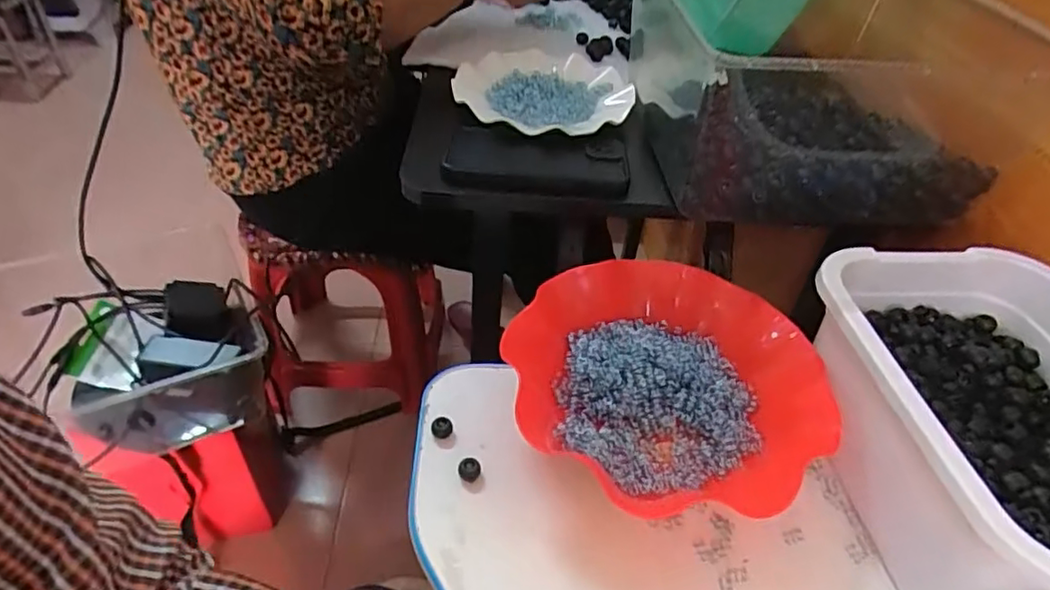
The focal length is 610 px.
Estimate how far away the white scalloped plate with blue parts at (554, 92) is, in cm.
63.6
